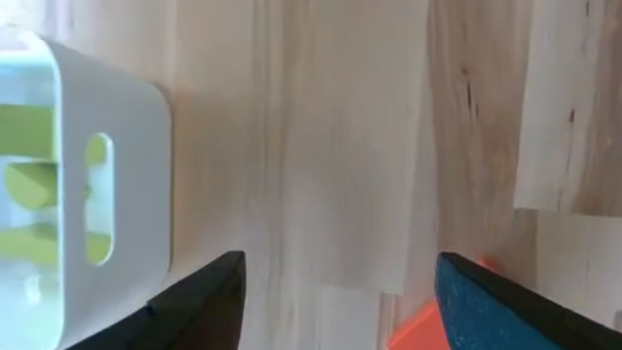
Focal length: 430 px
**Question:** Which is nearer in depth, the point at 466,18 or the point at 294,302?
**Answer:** the point at 466,18

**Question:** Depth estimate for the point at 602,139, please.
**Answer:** roughly 0.181 m

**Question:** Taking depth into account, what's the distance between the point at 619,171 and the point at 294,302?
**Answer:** roughly 0.161 m

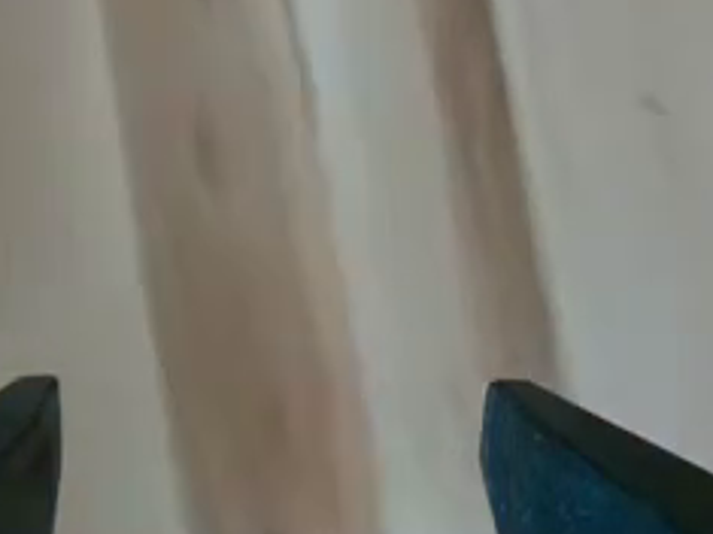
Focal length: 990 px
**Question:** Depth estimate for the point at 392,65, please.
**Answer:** roughly 0.228 m

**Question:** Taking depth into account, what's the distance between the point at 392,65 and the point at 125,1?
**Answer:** roughly 0.063 m

